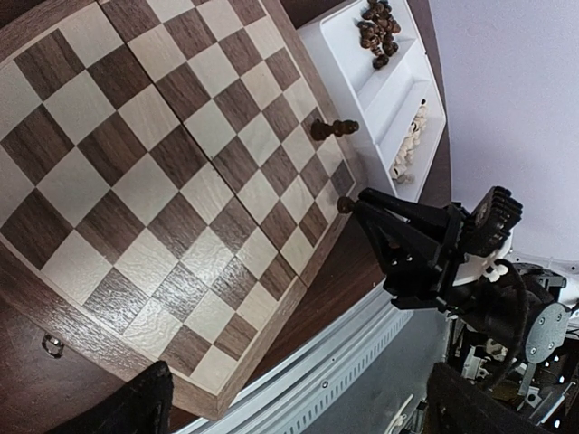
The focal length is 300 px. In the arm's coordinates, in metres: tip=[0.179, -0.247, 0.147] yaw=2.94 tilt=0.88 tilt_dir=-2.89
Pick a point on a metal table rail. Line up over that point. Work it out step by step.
Metal table rail: at (362, 353)
Going straight down, the gripper lands at: (163, 301)
Error right in the image: about 0.286 m
Error up in the image: about -0.158 m
Image right, in the arm's axes = (cos(yaw), sin(yaw)) = (cos(2.94), sin(2.94)) = (-0.980, 0.200)
Image up, in the arm's axes = (-sin(yaw), cos(yaw)) = (-0.200, -0.980)
Move = error right * image right + error up * image up = 0.286 * (-0.980, 0.200) + (-0.158) * (-0.200, -0.980) = (-0.249, 0.212) m
New position = tip + move = (0.179, -0.247) + (-0.249, 0.212) = (-0.070, -0.035) m
Distance to move = sqrt((-0.249)^2 + 0.212^2) = 0.327 m
Lined up already (within 0.02 m)? 0.327 >= 0.02, so no
